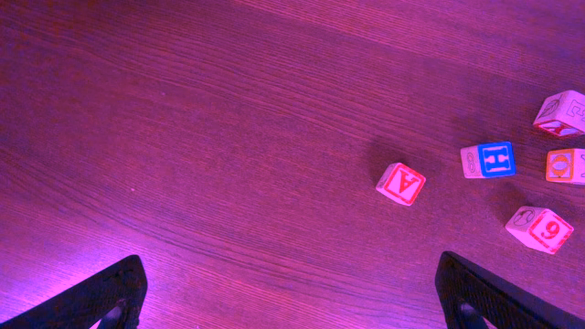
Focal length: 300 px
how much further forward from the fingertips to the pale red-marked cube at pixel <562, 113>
approx. 19.0 centimetres
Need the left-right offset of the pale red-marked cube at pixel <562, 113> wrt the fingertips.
right: 24.5 centimetres
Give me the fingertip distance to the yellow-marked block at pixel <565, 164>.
approx. 31.0 centimetres
